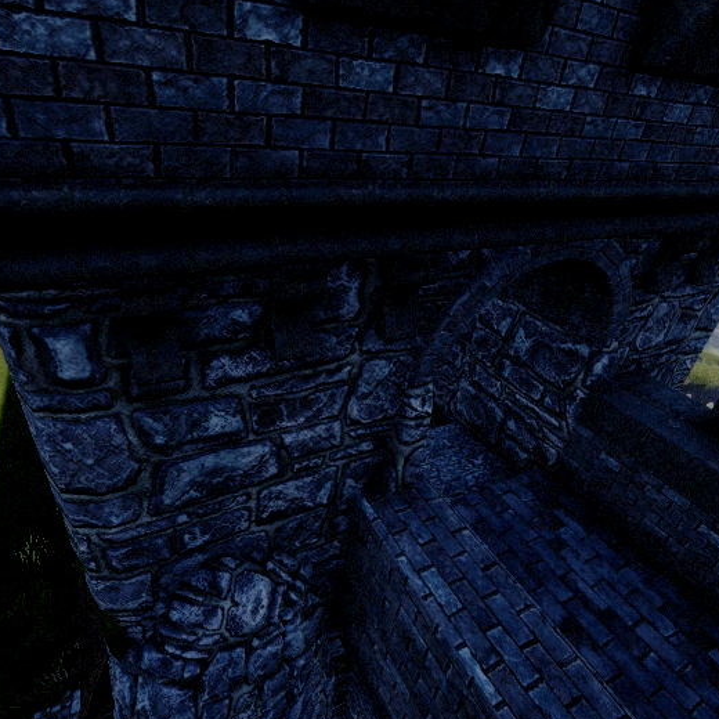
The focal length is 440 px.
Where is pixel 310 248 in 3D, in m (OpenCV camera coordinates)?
(-0.32, -0.71, 2.83)

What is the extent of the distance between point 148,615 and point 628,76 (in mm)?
6327

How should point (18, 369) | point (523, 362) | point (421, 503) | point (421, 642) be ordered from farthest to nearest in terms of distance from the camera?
point (523, 362) > point (421, 503) > point (421, 642) > point (18, 369)

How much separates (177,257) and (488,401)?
21.8 feet

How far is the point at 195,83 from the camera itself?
204 cm

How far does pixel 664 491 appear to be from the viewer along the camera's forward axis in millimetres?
5683

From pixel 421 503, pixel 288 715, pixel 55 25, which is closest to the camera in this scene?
pixel 55 25

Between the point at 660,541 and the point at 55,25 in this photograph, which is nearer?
the point at 55,25

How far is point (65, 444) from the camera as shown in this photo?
316 cm

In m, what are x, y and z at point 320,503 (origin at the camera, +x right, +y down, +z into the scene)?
(-0.44, 1.60, 4.87)

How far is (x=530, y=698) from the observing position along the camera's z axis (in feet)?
11.5

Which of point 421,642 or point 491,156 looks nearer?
point 491,156

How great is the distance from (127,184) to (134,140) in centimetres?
20

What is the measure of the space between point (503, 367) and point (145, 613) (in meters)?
6.12

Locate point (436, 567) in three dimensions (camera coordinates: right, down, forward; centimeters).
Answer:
(75, 205, 438)

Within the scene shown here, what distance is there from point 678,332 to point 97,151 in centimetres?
799

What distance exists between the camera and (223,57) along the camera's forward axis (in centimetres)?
204

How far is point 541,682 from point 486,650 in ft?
1.47

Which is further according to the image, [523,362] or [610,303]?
[523,362]

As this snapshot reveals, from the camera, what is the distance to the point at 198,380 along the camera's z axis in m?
3.37

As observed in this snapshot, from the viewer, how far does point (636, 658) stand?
16.1ft

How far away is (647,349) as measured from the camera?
6.86m

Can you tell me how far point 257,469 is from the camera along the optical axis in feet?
13.6
